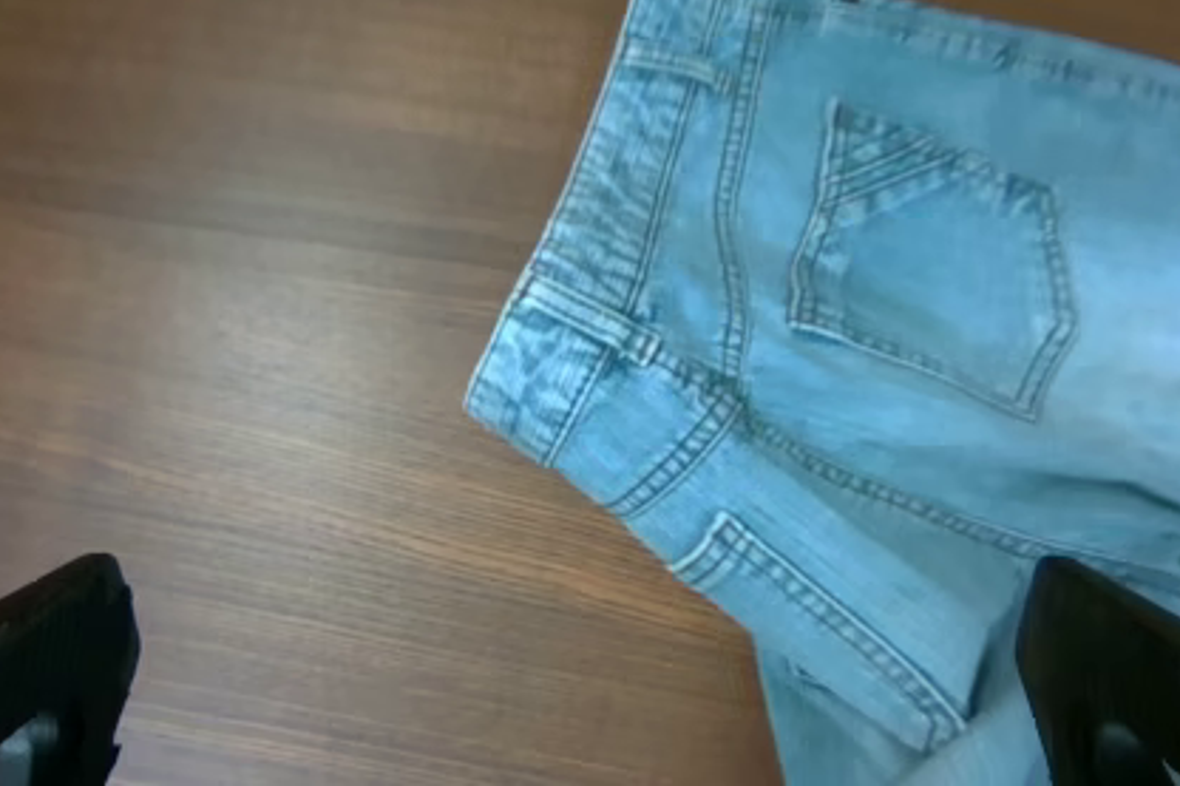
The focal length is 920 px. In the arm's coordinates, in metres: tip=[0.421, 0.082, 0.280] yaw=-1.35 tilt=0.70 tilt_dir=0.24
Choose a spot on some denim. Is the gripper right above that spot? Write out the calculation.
Denim: pixel (988, 302)
Where the gripper would land: (589, 533)
Offset right in the picture ≈ 0.173 m
Offset up in the picture ≈ 0.098 m
Picture right, in the arm's axes = (cos(yaw), sin(yaw)) = (cos(-1.35), sin(-1.35)) = (0.219, -0.976)
Picture up, in the arm's axes = (-sin(yaw), cos(yaw)) = (0.976, 0.219)
Move = offset right * picture right + offset up * picture up = 0.173 * (0.219, -0.976) + 0.098 * (0.976, 0.219) = (0.134, -0.147) m
New position = tip + move = (0.421, 0.082) + (0.134, -0.147) = (0.555, -0.065) m
Length of the move = sqrt(0.134^2 + (-0.147)^2) = 0.199 m
Lined up (within 0.02 m)? 0.199 >= 0.02, so no
